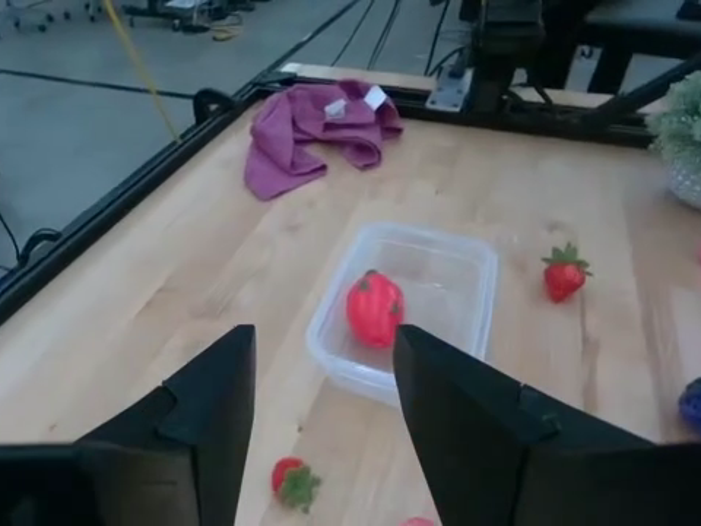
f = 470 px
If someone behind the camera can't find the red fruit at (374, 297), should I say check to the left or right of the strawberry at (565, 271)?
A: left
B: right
A

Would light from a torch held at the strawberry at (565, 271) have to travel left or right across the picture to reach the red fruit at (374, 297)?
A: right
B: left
B

